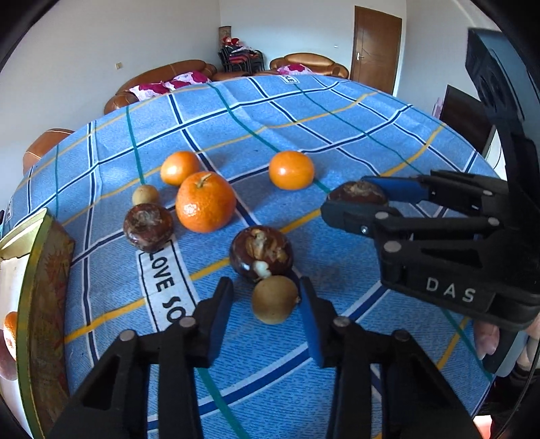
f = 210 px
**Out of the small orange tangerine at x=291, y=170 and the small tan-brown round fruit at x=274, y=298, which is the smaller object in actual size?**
the small tan-brown round fruit

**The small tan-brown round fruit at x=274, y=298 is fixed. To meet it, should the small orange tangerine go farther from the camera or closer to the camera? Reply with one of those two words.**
closer

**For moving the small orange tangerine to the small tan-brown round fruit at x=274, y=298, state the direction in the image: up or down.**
down

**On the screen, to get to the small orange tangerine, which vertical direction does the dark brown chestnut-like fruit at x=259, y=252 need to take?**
up

